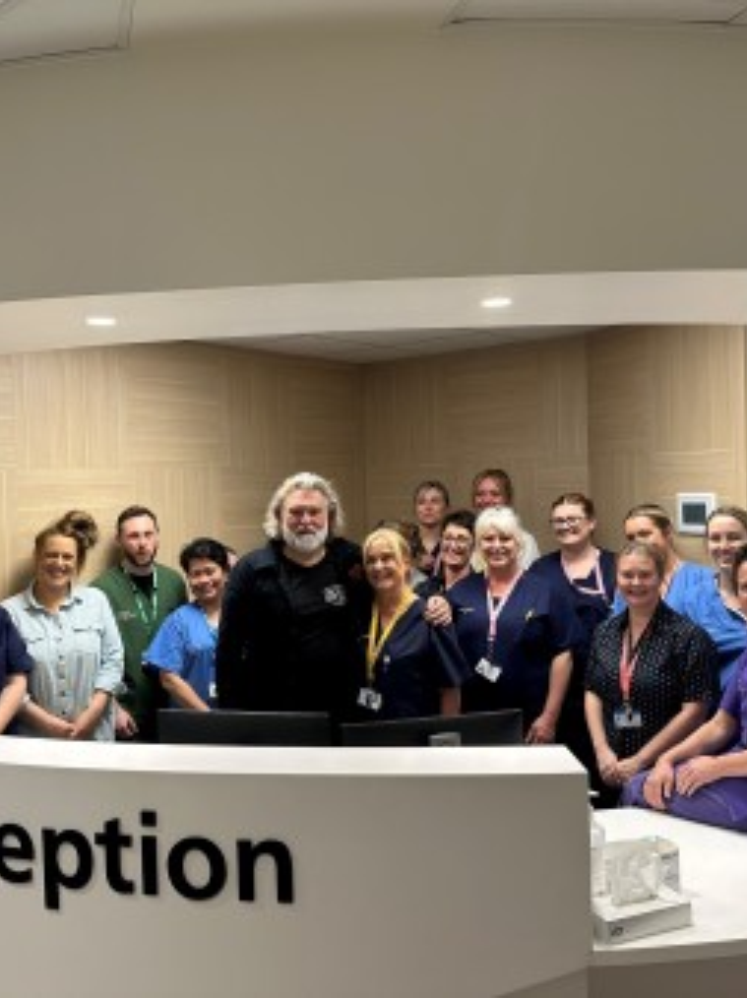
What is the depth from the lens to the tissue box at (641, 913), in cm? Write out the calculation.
Edges: (592, 922), (691, 910)
Real size parallel to the image plane ≈ 19.9 cm
Apparent size = √((691 − 592)² + (922 − 910)²) = 100 px
Focal length ≈ 930 px
Distance = focal length × real size ÷ apparent size = 930 × 19.9 ÷ 100 = 185.1 cm
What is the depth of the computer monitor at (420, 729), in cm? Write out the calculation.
Edges: (340, 728), (523, 728)
Real size parallel to the image plane ≈ 40.7 cm
Apparent size = 523 − 340 = 183 px
Distance = focal length × real size ÷ apparent size = 930 × 40.7 ÷ 183 = 206.8 cm
